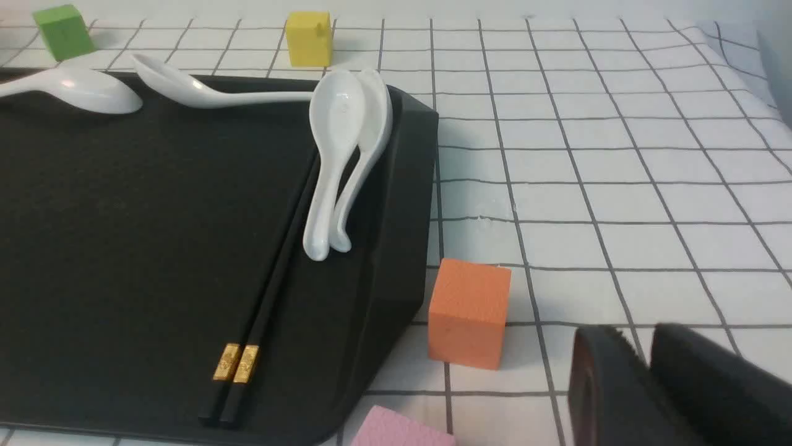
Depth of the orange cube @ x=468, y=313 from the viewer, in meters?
The camera is 0.255 m from the orange cube @ x=468, y=313.
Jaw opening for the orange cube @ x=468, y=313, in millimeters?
Around 35 mm across.
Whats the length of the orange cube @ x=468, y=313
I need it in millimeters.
It's 50 mm long.
